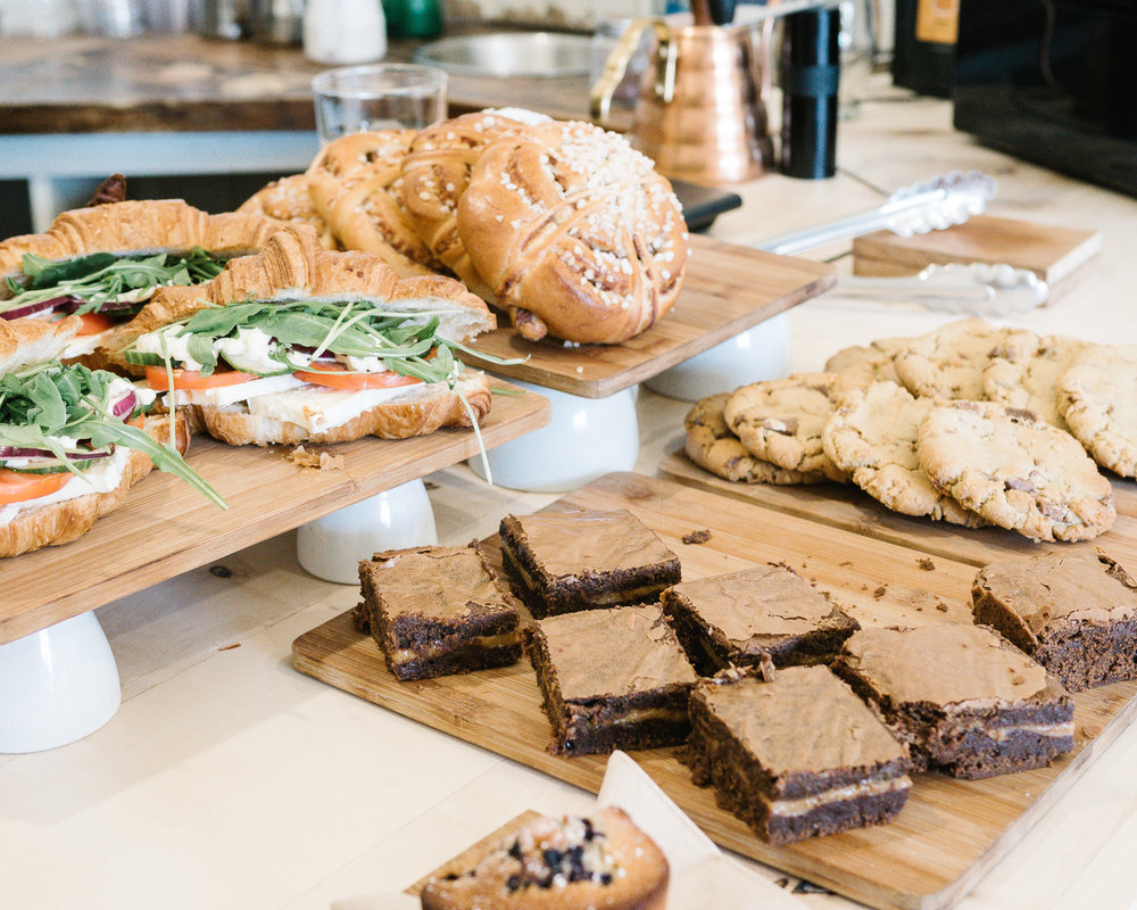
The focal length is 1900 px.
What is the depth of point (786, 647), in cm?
68.2
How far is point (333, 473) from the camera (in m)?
0.74
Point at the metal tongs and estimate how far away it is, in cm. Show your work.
Position in the image: (903, 212)
Endpoints: (760, 248), (994, 187)
Size in the image = √((994 - 760)² + (248 - 187)²) = 242 px
Real size ≈ 13.8 cm
Depth = focal length · real size / size in the image = 1900 · 13.8 / 242 = 108.3 cm
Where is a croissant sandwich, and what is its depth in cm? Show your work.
Position in the image: (313, 349)
Endpoints: (118, 339), (483, 377)
Size in the image = √((483 - 118)² + (377 - 339)²) = 367 px
Real size ≈ 14.7 cm
Depth = focal length · real size / size in the image = 1900 · 14.7 / 367 = 76.1 cm
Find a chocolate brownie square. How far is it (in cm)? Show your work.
Position in the image: (961, 697)
Endpoints: (843, 650), (1072, 743)
Size in the image = √((1072 - 843)² + (743 - 650)²) = 247 px
Real size ≈ 8.5 cm
Depth = focal length · real size / size in the image = 1900 · 8.5 / 247 = 65.4 cm
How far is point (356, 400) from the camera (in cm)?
75.5
